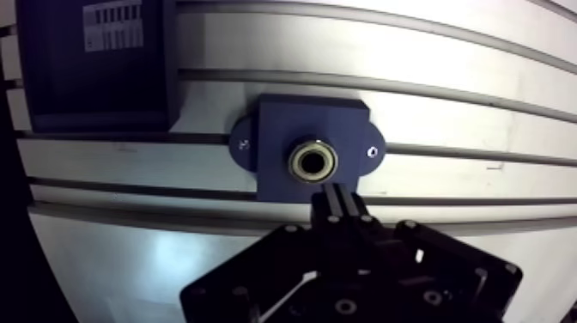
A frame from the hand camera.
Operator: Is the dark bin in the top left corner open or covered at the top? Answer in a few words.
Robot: Open at the top
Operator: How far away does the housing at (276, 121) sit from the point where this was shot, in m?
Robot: 0.218 m.
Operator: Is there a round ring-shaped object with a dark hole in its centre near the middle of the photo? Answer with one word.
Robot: Yes
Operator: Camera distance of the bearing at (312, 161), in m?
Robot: 0.228 m.
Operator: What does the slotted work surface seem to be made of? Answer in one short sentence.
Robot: It seems to be made of metal, probably aluminium.
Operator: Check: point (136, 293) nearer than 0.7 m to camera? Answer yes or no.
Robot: Yes.
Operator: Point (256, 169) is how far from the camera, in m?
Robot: 0.248 m.
